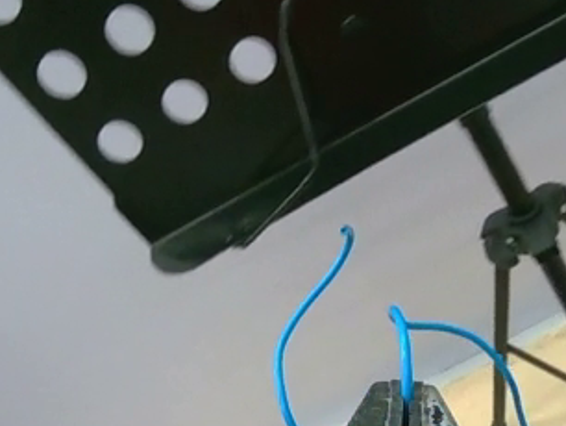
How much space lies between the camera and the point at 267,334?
83.4 cm

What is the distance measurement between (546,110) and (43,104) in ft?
1.554

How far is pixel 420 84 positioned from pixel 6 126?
0.451 meters

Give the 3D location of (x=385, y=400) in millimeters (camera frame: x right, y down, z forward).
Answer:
(18, 33, 126)

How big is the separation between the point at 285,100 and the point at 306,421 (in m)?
0.591

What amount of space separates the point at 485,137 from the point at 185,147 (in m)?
0.181

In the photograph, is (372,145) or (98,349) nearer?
(372,145)

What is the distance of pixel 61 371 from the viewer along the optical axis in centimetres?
85.9

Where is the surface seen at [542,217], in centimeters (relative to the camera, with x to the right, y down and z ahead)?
(17.5, 0.2, 47.6)

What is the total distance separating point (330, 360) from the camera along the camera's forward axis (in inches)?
33.55

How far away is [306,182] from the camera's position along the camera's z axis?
385mm

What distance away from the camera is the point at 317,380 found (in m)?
0.866

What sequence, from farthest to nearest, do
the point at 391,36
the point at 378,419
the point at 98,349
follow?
the point at 98,349
the point at 391,36
the point at 378,419

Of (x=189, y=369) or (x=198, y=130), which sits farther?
(x=189, y=369)

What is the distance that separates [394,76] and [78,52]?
0.520 feet

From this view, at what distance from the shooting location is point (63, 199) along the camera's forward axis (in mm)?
750

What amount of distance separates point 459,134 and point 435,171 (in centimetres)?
4.5

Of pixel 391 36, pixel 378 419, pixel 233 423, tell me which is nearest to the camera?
pixel 378 419

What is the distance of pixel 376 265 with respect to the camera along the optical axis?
2.591 feet

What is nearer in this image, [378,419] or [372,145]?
[378,419]

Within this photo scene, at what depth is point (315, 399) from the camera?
88.0 centimetres

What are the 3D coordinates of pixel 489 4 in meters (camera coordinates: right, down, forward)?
(0.104, -0.105, 0.370)

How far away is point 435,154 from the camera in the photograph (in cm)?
72.6
